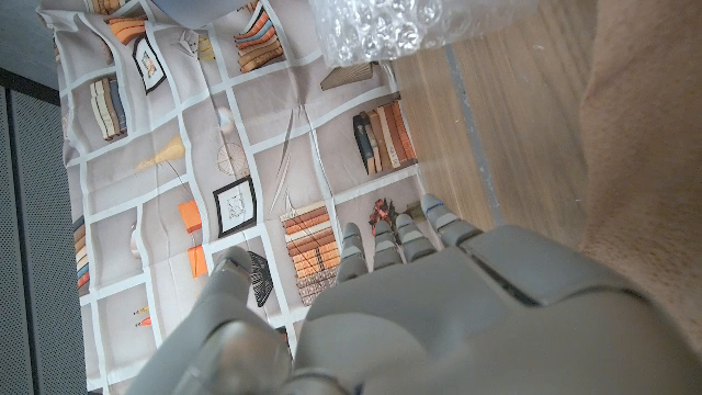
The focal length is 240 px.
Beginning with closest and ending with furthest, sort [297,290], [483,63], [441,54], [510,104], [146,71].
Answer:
[510,104] → [483,63] → [441,54] → [297,290] → [146,71]

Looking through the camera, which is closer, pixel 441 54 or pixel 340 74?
pixel 441 54

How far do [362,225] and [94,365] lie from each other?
0.692m

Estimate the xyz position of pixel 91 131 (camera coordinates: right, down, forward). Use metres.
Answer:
(-0.671, -0.175, 0.645)

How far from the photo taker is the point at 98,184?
62.5 centimetres

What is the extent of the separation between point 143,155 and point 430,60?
689 millimetres

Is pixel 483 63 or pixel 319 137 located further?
pixel 319 137

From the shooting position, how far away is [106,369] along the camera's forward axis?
56.4cm

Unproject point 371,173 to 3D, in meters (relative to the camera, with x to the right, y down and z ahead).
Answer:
(0.055, -0.059, 0.526)

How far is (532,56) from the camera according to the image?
5.72 inches

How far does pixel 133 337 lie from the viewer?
0.564m

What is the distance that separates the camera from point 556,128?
14.1 cm

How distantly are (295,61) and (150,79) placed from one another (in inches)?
15.16

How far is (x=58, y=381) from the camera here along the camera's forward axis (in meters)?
1.030

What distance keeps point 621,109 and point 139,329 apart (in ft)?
2.638

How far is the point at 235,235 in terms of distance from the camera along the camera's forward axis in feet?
1.805

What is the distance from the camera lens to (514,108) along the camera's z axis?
171 mm

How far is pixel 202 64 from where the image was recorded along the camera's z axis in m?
0.577

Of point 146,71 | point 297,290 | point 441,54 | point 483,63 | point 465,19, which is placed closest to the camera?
point 465,19

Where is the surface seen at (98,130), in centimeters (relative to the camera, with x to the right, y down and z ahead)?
(-65.3, -17.8, 64.4)

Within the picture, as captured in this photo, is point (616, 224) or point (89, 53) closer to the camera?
point (616, 224)

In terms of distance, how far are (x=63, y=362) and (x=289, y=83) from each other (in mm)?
1475

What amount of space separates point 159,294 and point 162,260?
2.81 inches
